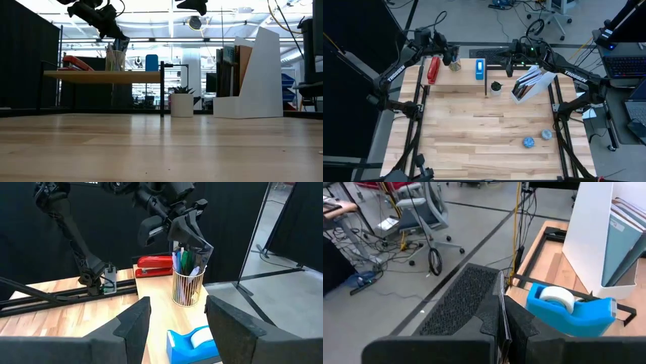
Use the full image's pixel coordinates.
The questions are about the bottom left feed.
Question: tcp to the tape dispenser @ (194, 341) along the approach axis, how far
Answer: 143 mm

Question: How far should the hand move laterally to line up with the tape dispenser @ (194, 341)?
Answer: right: 49 mm

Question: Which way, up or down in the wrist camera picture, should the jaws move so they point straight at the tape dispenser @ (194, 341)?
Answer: down

